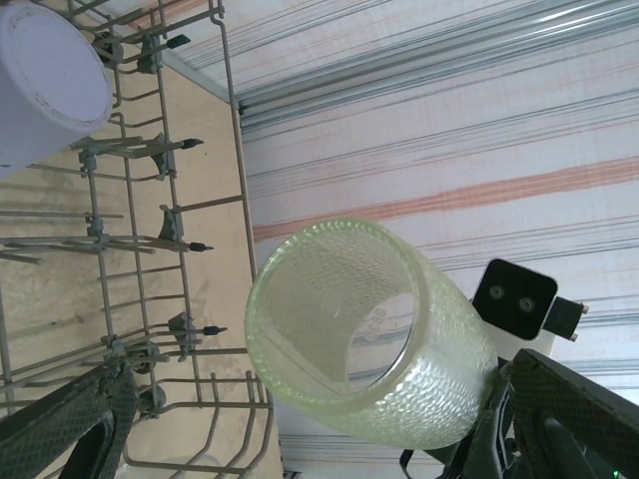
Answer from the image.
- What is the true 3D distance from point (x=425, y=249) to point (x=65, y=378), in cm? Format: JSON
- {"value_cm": 55.5}
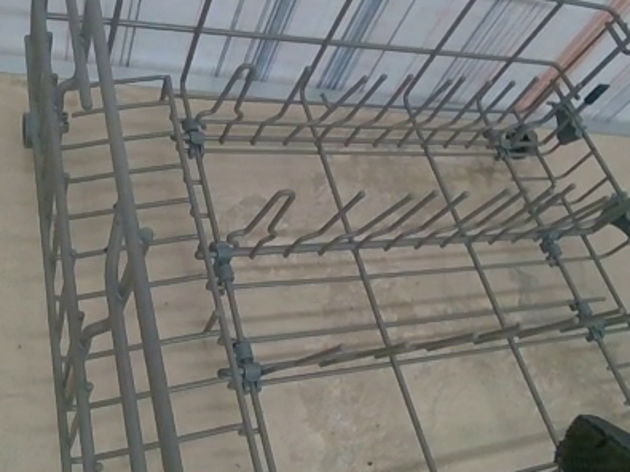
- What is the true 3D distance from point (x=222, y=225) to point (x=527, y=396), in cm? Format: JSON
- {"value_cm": 27.9}
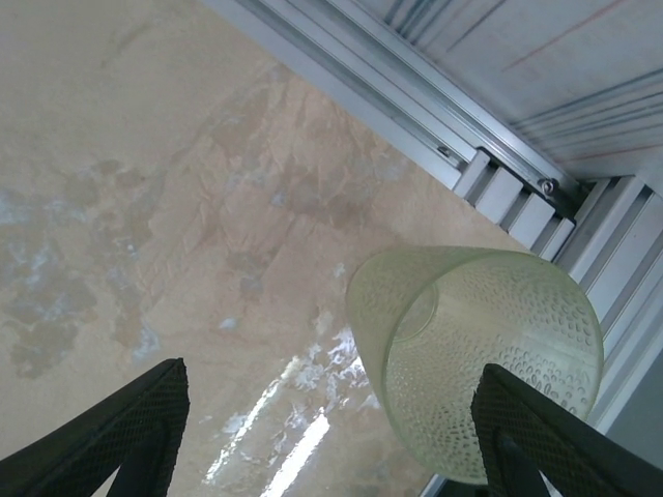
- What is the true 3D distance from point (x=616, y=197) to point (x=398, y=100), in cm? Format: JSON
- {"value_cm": 15.8}
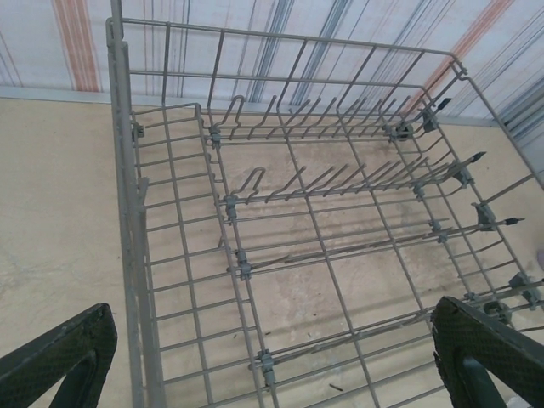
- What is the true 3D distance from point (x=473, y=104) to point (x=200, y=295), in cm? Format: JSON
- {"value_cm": 72.1}
